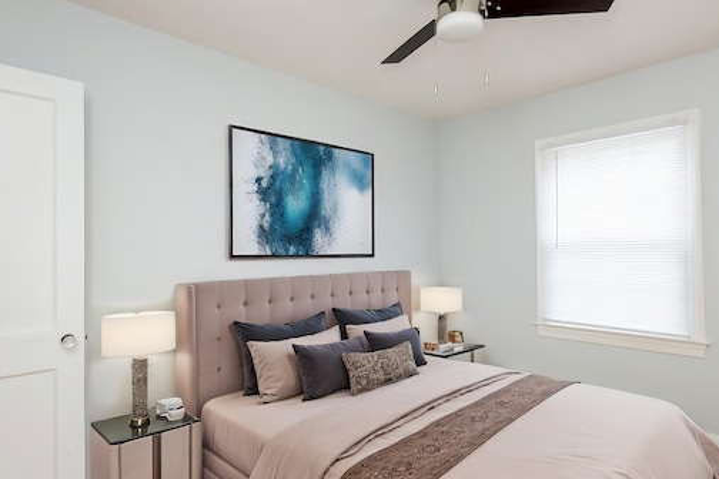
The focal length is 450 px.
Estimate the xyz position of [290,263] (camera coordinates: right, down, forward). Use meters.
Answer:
(-0.51, 0.17, 3.37)

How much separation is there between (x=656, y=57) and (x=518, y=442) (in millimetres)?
2806

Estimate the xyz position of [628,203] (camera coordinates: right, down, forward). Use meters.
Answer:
(2.03, -0.28, 3.45)

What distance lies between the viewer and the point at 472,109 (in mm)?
4246

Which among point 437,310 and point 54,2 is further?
point 437,310

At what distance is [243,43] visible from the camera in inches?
112

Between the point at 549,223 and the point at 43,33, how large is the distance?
373 cm

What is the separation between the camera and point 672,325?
325 centimetres

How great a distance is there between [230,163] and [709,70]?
328 centimetres

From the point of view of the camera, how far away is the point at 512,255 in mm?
4094

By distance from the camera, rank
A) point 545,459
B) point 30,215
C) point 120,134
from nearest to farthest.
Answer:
point 545,459
point 30,215
point 120,134

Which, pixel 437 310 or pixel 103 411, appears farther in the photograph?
pixel 437 310

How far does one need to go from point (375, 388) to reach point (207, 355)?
101cm

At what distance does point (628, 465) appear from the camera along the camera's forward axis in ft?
5.76

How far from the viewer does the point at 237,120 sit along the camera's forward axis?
308 cm

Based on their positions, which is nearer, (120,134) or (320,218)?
(120,134)

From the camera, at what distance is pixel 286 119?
336 cm

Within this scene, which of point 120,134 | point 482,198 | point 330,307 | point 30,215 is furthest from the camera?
point 482,198

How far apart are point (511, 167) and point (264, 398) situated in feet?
9.52

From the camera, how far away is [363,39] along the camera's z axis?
2.80 meters

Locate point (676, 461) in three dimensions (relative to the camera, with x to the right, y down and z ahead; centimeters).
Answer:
(139, 97, 202)

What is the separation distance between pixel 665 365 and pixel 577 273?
88cm

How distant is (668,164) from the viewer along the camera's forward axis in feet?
10.7
